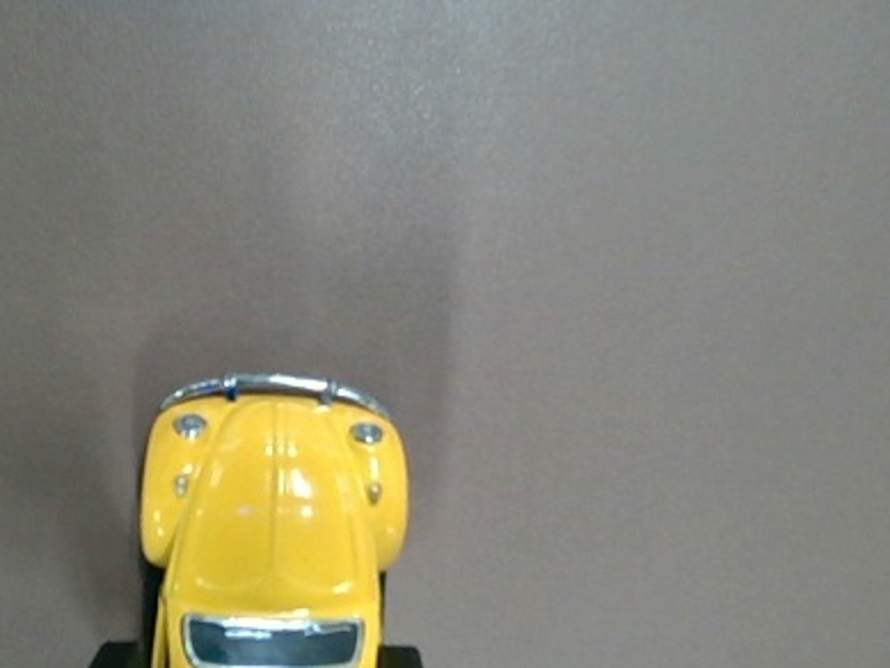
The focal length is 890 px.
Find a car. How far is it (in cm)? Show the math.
Location: (275, 483)
Opposite edges: (149, 643), (377, 648)
Size in the image = √((377 − 149)² + (648 − 643)²) = 228 px
Real size ≈ 3.6 cm
Distance = focal length × real size / size in the image = 890 × 3.6 / 228 = 14.1 cm
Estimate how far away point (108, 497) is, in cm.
16.4
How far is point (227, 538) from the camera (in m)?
0.138
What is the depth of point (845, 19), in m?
0.171
